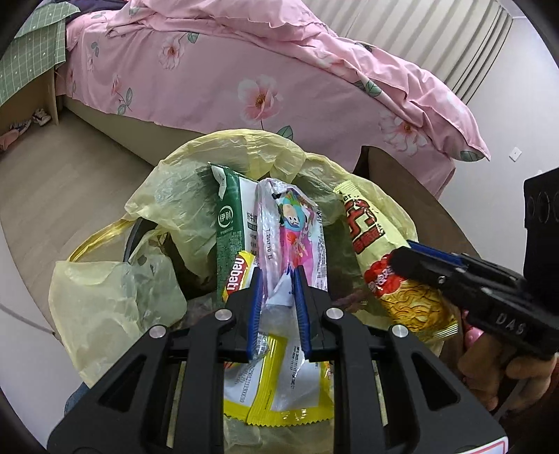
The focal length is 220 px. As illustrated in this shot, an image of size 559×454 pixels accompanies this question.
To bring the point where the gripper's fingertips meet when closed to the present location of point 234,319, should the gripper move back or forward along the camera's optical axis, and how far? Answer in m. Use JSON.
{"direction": "back", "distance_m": 0.055}

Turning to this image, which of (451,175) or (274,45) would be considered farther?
(451,175)

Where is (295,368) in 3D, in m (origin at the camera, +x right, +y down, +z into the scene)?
(0.009, 0.074, 0.091)

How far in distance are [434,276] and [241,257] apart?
0.395 ft

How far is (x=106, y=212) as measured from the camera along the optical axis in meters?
0.566

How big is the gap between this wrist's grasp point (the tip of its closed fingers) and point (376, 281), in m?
0.070

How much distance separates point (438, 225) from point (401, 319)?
235 millimetres

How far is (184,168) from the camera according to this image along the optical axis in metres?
0.144

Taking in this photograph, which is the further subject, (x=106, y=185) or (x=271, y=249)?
(x=106, y=185)

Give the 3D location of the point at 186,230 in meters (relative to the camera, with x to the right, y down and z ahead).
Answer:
(-0.060, 0.005, 0.133)

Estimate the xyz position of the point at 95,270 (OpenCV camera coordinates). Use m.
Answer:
(-0.096, 0.025, 0.081)

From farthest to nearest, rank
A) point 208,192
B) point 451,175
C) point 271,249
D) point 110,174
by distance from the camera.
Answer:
point 110,174
point 451,175
point 208,192
point 271,249

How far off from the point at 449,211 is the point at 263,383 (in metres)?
1.683

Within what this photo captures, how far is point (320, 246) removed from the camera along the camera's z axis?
153 millimetres

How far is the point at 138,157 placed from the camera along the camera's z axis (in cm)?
73.3

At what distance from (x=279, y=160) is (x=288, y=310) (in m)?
0.132

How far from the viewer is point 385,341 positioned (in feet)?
0.217

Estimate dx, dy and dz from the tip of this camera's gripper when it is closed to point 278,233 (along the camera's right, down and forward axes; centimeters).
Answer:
(0.1, -2.8, 0.7)

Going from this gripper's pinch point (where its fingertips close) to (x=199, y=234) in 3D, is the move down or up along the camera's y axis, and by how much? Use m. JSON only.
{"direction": "up", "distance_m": 0.027}

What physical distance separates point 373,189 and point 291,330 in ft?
0.503

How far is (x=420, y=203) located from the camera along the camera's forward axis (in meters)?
0.271

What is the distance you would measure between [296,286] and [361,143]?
401 millimetres

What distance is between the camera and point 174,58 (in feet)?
1.298

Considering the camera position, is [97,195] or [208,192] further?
[97,195]

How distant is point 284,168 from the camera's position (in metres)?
0.195

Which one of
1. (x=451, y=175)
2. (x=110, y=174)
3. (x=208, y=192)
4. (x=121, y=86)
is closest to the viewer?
(x=208, y=192)

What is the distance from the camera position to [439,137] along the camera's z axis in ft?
1.053
